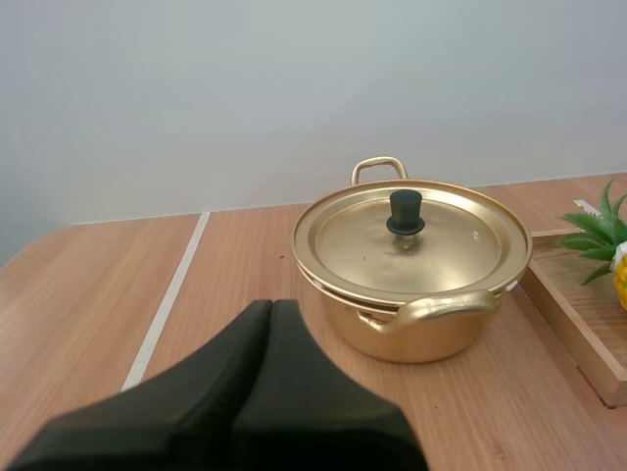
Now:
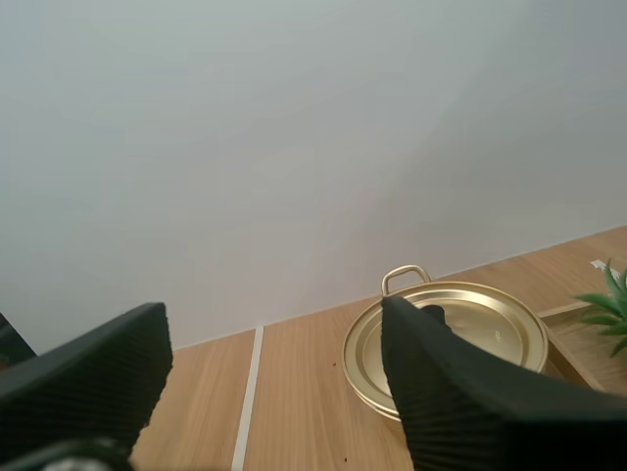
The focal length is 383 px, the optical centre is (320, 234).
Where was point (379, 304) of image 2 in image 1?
[345, 191]
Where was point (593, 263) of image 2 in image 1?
[576, 202]
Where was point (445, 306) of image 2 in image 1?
[422, 202]
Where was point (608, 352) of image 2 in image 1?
[580, 281]
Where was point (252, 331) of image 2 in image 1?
[196, 215]
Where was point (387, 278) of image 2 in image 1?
[359, 167]
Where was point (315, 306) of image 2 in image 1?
[272, 199]
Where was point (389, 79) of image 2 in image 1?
out of view
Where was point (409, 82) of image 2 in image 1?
out of view
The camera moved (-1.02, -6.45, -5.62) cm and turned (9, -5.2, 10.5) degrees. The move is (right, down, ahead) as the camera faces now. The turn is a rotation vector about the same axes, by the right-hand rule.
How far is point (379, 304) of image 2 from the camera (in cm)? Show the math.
Match in image 1: (345, 191)
Lens distortion: small
Corrected for the turn = (345, 191) rotated by (-9, 5.2, -10.5) degrees = (377, 244)
Parallax in y = 244 - 304 = -60 px
Pixels from centre = 244 - 234 = 10 px
Depth = (focal length * move down - pixels from centre * move ahead) / parallax = (383 * (-6.45) - 10 * (-5.62)) / (-60) = (-2470.35 - (-56.2)) / (-60) = -2414.15 / (-60) = 40.2 cm
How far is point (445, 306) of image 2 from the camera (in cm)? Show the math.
Match in image 1: (422, 202)
Lens distortion: small
Corrected for the turn = (422, 202) rotated by (-9, 5.2, -10.5) degrees = (457, 240)
Parallax in y = 240 - 306 = -66 px
Pixels from centre = 240 - 234 = 6 px
Depth = (focal length * move down - pixels from centre * move ahead) / parallax = (383 * (-6.45) - 6 * (-5.62)) / (-66) = (-2470.35 - (-33.72)) / (-66) = -2436.63 / (-66) = 36.9 cm
